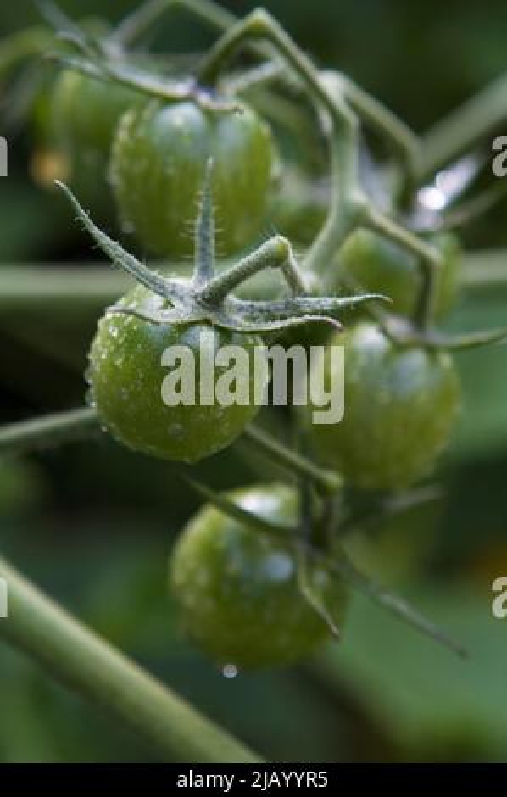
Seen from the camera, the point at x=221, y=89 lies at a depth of 15 inches.
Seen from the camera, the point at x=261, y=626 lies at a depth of 15 inches.
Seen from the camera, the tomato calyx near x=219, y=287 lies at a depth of 12 inches.
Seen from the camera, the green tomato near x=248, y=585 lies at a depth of 15 inches.
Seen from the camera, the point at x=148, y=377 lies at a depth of 13 inches.
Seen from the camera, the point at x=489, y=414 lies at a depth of 21 inches.
